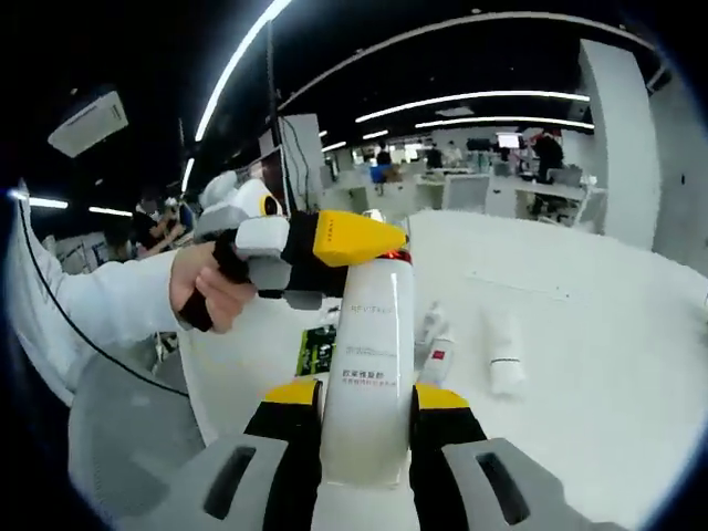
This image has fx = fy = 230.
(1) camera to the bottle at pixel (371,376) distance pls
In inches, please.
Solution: 3.5 inches
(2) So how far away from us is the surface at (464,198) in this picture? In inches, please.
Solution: 67.7 inches
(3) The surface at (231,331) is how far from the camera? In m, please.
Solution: 0.433 metres
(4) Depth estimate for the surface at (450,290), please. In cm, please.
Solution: 46.0 centimetres
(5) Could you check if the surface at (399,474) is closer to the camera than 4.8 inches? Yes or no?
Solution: yes
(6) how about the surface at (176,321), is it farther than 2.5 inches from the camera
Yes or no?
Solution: yes
